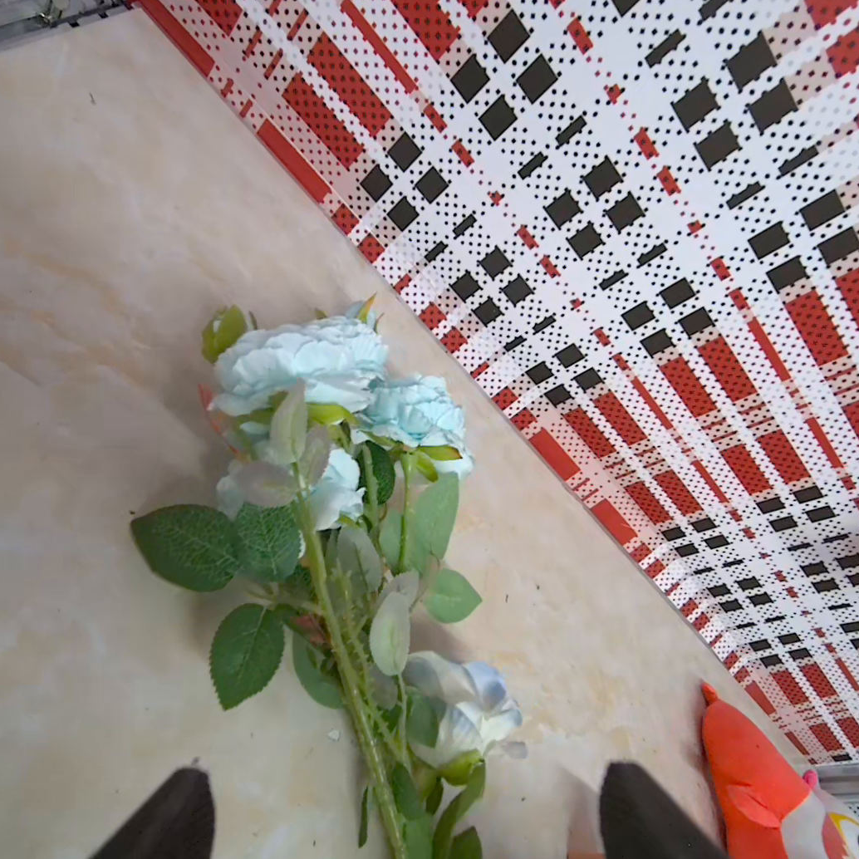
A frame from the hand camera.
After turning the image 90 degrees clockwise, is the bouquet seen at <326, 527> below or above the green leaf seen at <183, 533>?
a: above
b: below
b: below
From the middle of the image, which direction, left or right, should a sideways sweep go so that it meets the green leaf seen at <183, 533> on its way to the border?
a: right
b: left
b: left
